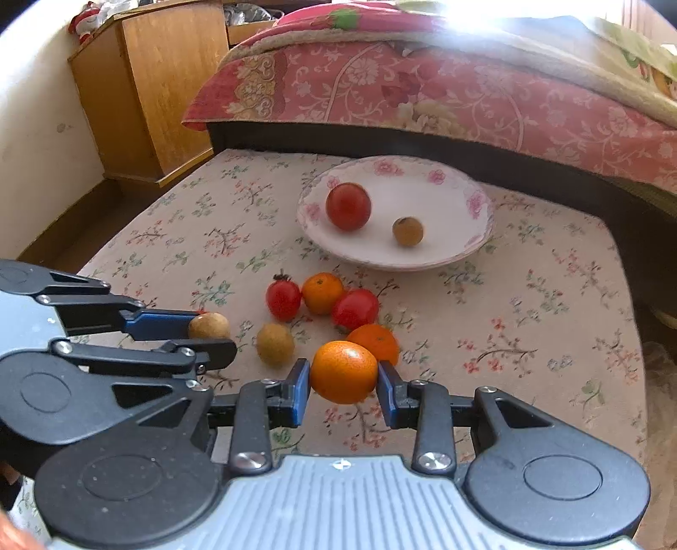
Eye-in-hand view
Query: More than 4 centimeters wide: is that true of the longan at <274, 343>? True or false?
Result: False.
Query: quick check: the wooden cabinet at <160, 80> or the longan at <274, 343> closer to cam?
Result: The longan.
